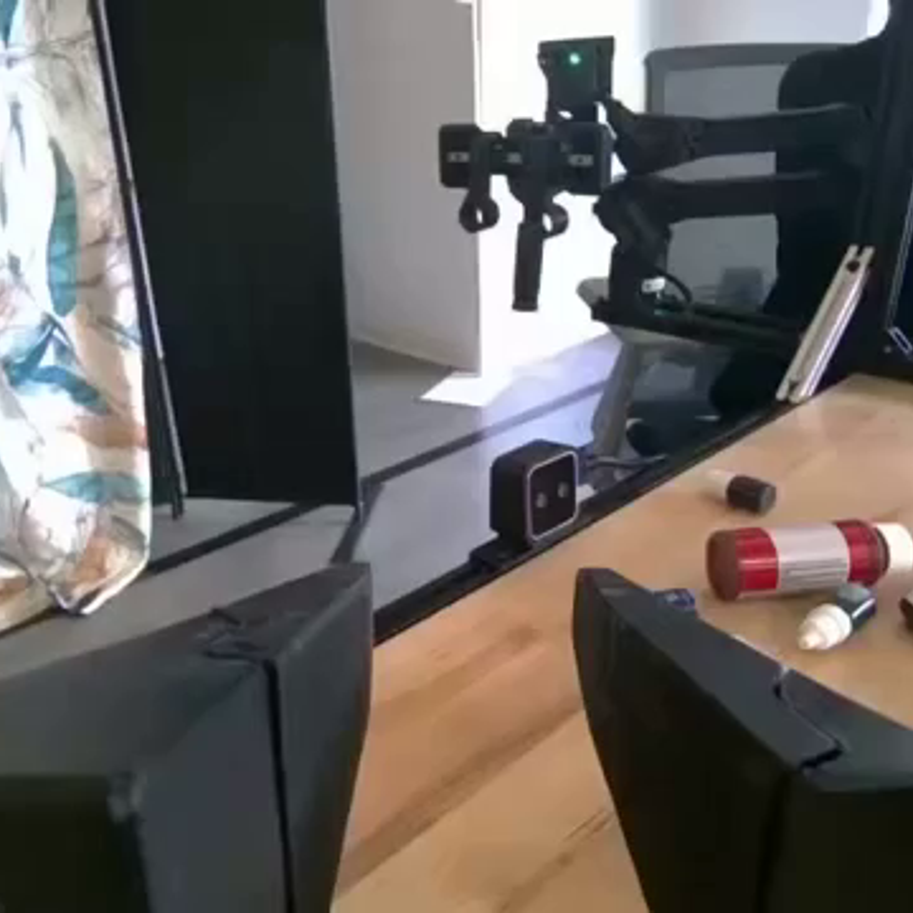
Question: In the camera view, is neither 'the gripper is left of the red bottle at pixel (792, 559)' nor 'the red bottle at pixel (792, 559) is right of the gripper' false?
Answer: Yes

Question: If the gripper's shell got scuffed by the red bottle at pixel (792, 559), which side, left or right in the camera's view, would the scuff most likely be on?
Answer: Right

